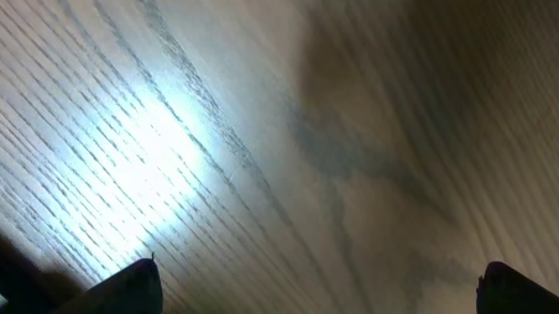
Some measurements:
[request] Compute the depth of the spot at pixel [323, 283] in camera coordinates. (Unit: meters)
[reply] It's about 0.237 meters away.
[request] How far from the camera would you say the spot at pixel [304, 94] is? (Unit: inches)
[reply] About 8.1 inches.
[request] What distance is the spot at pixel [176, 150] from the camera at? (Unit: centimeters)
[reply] It's 21.4 centimeters away.
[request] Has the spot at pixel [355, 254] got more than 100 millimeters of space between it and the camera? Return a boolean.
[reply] true
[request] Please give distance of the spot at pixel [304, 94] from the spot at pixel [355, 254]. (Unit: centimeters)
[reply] It comes to 9.7 centimeters.
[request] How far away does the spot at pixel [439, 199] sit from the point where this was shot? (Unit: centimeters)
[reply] About 22.2 centimeters.
